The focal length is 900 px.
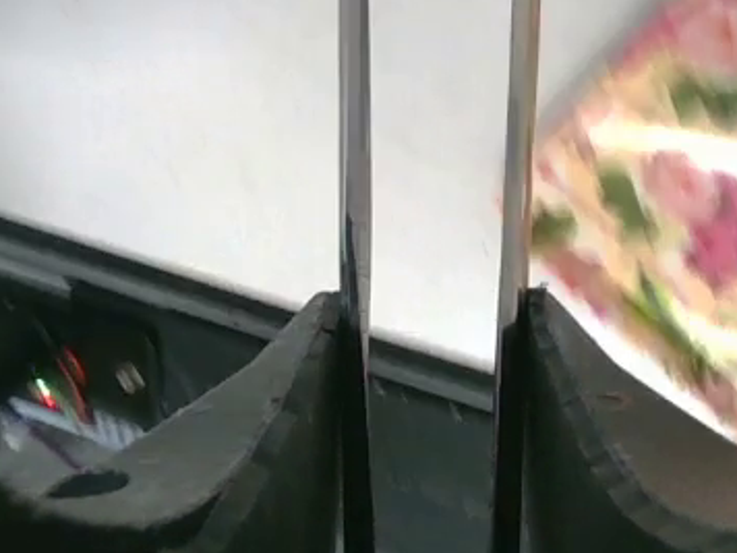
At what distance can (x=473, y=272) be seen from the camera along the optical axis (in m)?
0.435

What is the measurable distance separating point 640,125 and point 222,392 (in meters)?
0.298

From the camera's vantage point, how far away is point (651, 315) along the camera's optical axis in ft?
1.328

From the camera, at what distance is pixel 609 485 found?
0.072m

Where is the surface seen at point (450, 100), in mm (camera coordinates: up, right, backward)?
(79, 37, -393)

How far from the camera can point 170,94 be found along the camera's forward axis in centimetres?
45.5

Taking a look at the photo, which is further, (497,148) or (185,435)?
(497,148)

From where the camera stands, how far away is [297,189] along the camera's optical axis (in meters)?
0.452

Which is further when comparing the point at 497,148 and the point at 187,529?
the point at 497,148

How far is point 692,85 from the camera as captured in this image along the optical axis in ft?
1.123

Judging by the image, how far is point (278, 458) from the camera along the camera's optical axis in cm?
8.2

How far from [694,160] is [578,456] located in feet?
1.001

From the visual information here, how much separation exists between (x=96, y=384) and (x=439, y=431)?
0.226m

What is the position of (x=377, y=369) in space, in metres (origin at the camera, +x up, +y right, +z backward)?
(-0.050, 0.006, -0.499)

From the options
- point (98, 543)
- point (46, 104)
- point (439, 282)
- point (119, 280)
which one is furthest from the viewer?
point (119, 280)

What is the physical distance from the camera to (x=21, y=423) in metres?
0.622

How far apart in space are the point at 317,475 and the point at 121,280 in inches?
18.83

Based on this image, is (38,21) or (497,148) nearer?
(497,148)

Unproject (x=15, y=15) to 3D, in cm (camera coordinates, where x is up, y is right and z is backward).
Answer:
(13.6, -18.3, -47.0)

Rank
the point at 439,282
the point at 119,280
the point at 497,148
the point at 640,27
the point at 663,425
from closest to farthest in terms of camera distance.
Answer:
1. the point at 663,425
2. the point at 640,27
3. the point at 497,148
4. the point at 439,282
5. the point at 119,280

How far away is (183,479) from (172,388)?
0.509 metres

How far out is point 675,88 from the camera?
346 mm

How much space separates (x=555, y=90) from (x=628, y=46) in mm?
36
